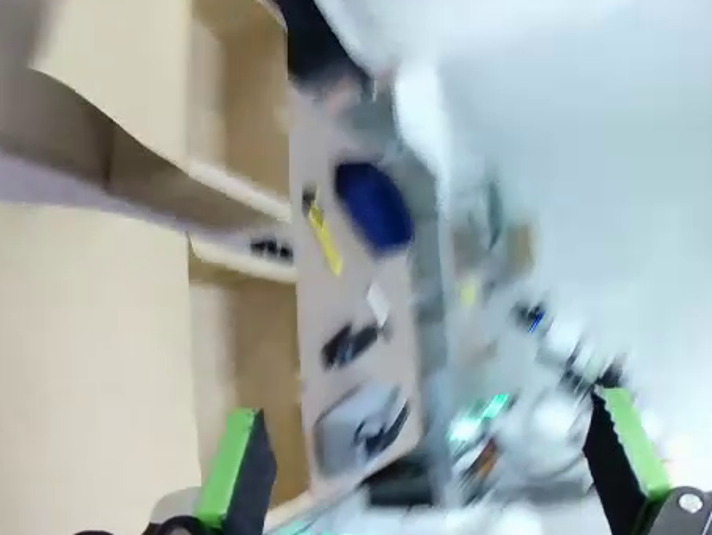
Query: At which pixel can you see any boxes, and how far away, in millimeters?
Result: (239, 351), 611 mm
